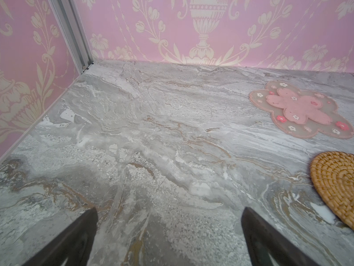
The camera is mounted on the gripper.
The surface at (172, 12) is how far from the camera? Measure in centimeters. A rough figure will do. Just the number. 34
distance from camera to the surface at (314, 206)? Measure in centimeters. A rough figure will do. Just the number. 17
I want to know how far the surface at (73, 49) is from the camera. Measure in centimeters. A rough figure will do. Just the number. 37
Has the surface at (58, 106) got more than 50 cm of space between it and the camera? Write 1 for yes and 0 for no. 0
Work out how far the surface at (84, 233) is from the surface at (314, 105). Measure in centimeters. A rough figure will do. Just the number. 38
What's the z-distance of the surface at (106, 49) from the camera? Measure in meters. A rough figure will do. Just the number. 0.40
